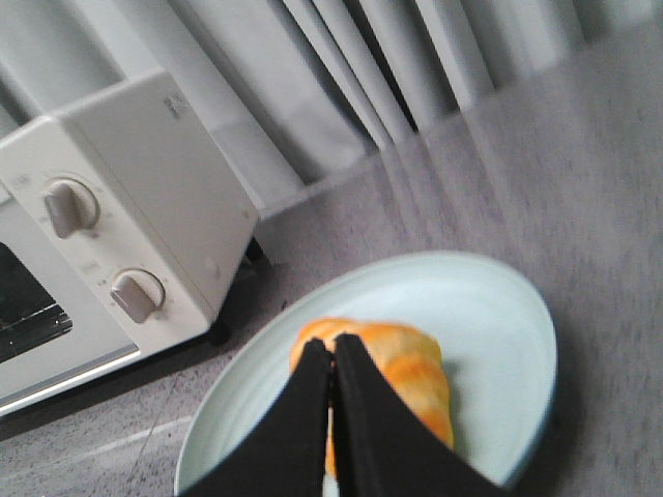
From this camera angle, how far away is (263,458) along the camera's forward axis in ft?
0.23

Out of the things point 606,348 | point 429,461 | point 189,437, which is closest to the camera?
point 429,461

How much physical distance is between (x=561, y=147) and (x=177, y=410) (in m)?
0.35

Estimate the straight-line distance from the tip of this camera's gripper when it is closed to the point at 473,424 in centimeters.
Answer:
12.3

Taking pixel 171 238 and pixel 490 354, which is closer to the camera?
pixel 490 354

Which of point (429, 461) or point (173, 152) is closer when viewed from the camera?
point (429, 461)

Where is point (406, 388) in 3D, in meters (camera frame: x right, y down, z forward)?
(0.030, 0.064, 0.215)

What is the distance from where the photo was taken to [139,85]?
424 millimetres

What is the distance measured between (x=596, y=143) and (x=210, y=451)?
0.34 meters

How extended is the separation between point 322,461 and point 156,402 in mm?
349

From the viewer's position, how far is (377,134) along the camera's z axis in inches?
25.99

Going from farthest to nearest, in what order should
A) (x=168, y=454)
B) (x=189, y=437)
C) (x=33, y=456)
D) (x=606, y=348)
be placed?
(x=33, y=456) → (x=168, y=454) → (x=189, y=437) → (x=606, y=348)

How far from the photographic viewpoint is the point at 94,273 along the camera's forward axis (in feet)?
1.18

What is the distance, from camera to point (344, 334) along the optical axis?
114 millimetres

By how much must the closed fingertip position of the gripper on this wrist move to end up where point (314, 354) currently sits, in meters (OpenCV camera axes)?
(-0.005, -0.008, -0.016)

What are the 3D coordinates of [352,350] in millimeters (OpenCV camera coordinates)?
(3, 23, 104)

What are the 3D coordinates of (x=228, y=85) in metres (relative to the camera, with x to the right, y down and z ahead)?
(-0.137, -0.195, 0.651)

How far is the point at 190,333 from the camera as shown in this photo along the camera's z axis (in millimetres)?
379

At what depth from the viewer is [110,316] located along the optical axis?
38.0 centimetres

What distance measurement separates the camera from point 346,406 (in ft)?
0.28

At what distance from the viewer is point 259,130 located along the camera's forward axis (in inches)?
26.43

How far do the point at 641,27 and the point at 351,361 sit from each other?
622mm

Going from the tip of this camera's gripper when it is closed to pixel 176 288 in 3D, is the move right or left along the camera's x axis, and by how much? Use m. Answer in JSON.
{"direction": "left", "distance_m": 0.114}

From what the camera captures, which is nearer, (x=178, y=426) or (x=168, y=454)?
(x=168, y=454)

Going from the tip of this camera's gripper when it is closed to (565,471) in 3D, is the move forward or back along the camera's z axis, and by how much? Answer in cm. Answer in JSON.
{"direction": "forward", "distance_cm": 7.0}
